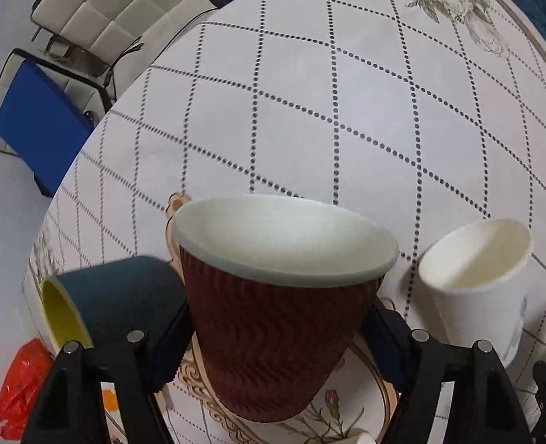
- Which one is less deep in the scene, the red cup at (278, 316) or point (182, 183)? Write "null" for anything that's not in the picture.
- the red cup at (278, 316)
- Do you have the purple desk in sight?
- no
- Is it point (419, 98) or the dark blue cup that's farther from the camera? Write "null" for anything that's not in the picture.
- point (419, 98)
